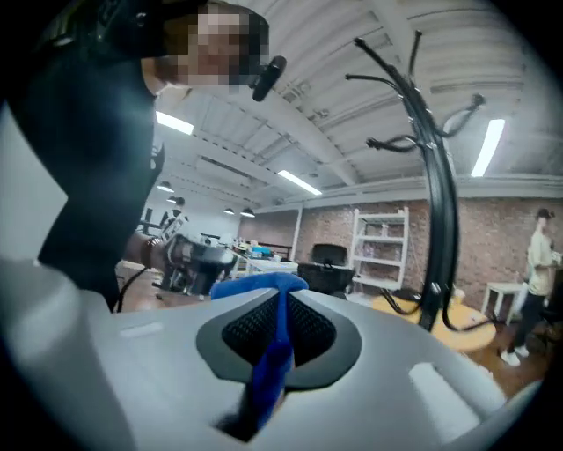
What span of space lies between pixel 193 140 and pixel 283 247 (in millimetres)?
3748

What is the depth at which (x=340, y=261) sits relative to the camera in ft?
3.43

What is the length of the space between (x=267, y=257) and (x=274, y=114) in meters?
2.28

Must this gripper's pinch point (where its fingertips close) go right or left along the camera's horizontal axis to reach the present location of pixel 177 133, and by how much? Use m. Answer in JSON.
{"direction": "left", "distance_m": 2.252}

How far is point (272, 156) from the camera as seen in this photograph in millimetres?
2824

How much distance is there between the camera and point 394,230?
2.36 meters

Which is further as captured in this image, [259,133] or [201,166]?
[201,166]

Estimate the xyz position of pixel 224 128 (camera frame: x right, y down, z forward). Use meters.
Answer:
(-1.092, -1.761, 2.051)

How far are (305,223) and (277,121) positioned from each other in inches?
126.94

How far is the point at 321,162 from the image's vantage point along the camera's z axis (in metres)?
2.75

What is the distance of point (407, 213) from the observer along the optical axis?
5.896 feet

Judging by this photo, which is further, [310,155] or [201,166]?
[201,166]

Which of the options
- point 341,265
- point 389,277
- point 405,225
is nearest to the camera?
point 341,265

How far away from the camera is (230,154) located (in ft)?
9.18

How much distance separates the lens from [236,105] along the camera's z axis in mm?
1542

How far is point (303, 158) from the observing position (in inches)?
107.57

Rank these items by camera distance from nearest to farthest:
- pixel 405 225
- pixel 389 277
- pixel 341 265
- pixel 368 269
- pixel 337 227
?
1. pixel 341 265
2. pixel 405 225
3. pixel 389 277
4. pixel 368 269
5. pixel 337 227

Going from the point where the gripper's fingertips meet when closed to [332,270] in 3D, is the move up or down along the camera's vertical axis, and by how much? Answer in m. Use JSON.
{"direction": "down", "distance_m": 0.348}

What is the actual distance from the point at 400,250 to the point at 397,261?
1.697ft

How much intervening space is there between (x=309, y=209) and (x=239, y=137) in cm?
289.9

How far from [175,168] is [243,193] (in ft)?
8.50

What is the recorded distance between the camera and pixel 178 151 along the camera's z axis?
2783mm

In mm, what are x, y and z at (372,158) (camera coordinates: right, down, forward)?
(1745, -1269, 2205)

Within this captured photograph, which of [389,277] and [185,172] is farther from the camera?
[185,172]

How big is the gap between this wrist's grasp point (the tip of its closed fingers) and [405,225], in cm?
267.8

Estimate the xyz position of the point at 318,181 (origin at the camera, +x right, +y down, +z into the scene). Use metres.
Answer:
(0.968, -1.178, 3.641)

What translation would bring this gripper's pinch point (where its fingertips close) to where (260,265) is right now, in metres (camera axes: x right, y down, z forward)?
(-0.316, 0.538, 1.710)
